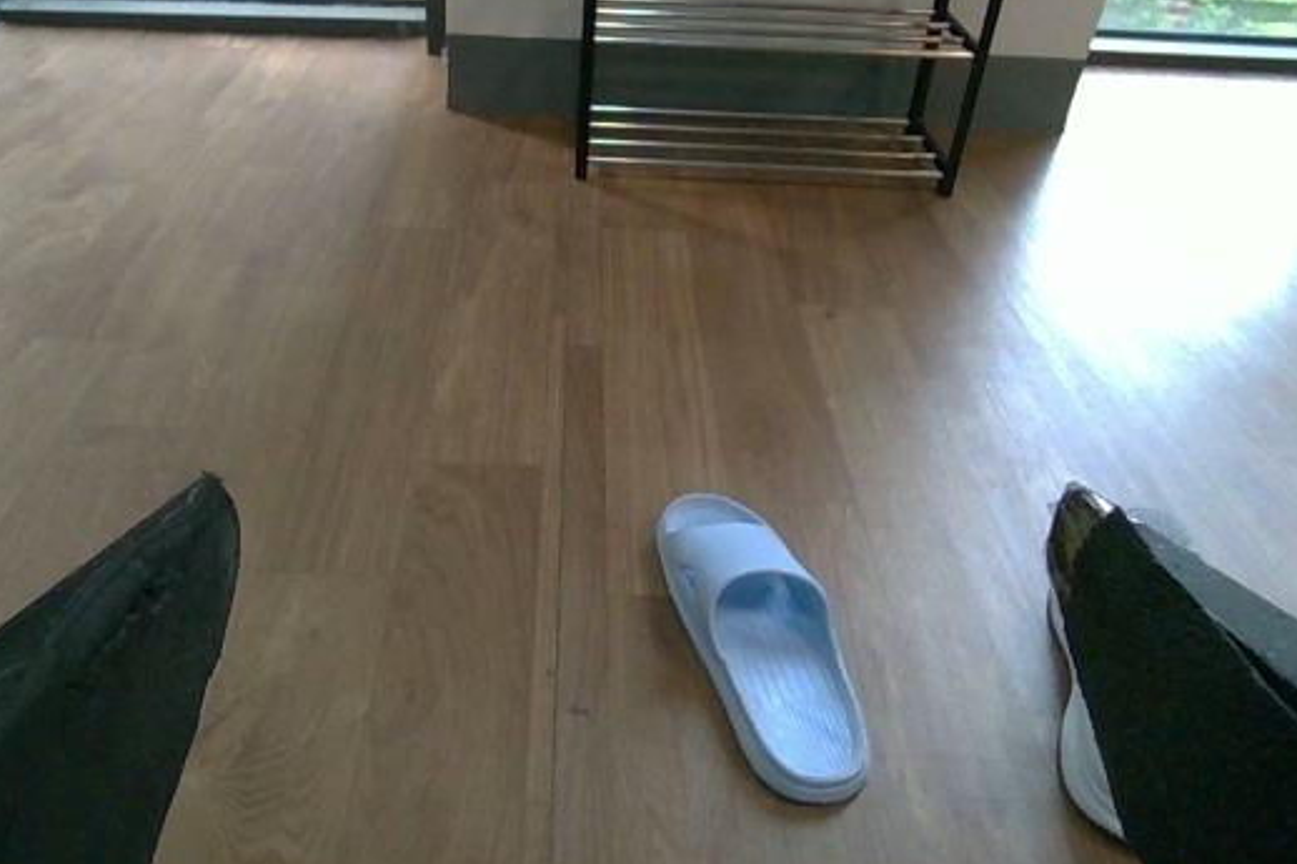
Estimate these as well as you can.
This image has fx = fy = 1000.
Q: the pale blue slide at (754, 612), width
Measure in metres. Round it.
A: Close to 0.09 m.
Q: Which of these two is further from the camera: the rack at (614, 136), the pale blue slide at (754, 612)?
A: That's the rack.
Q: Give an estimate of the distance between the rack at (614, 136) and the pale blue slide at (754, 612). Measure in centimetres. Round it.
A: My estimate is 86 cm.
